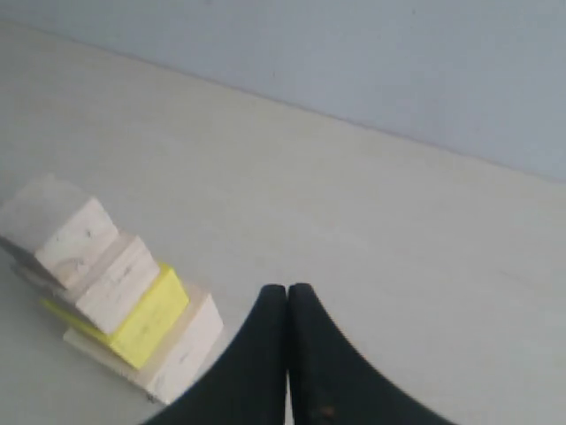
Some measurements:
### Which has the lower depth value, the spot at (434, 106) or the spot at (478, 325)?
The spot at (478, 325) is nearer the lens.

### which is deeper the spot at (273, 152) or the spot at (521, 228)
The spot at (273, 152) sits farther back.

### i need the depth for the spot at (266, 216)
The depth is 47.4 cm.

